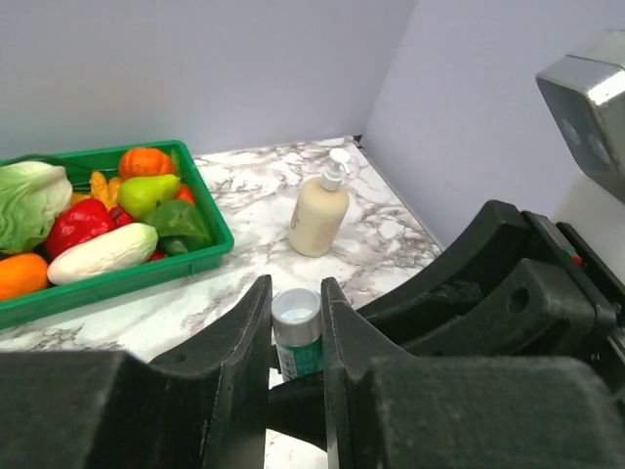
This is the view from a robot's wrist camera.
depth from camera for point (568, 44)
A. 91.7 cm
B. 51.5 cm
B. 51.5 cm
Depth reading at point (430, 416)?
3.1 cm
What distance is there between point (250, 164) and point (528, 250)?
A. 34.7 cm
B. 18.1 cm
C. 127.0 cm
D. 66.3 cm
D. 66.3 cm
